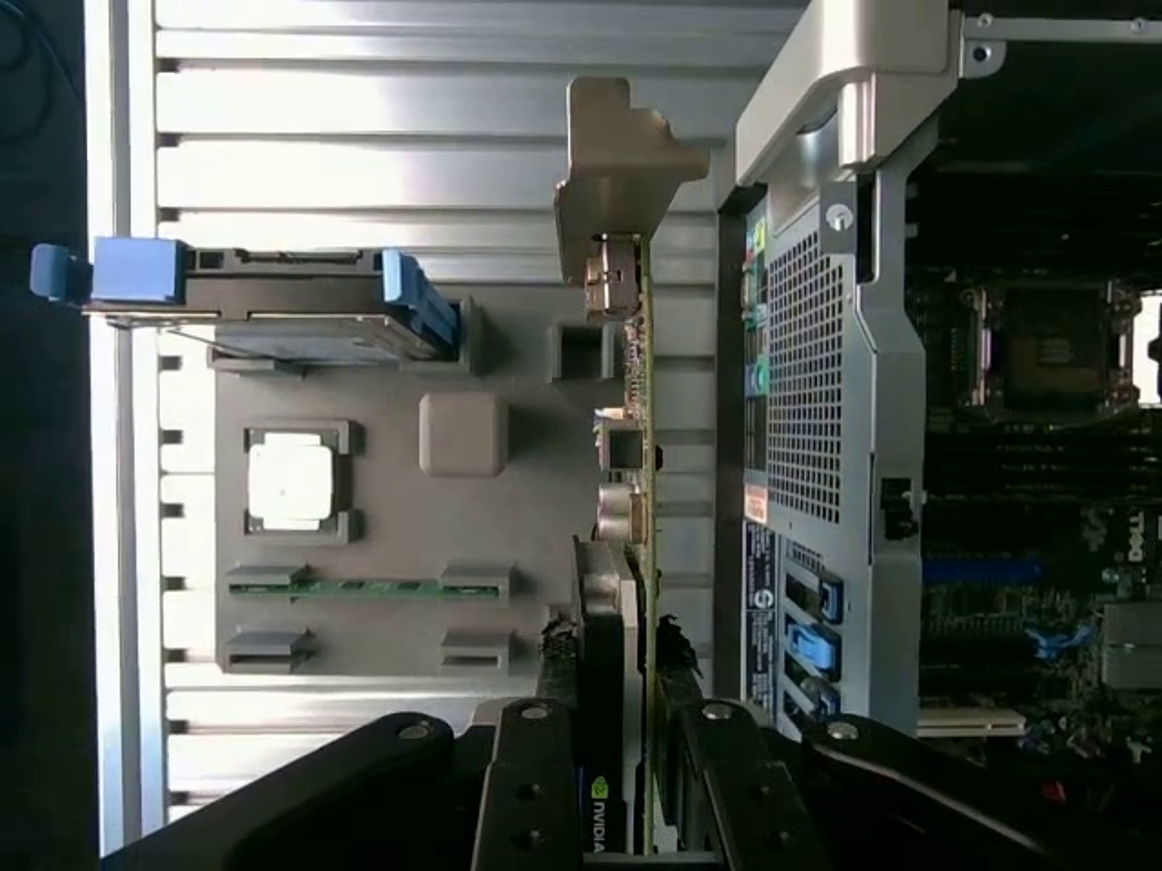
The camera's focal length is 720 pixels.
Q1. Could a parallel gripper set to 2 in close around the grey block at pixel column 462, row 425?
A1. Yes

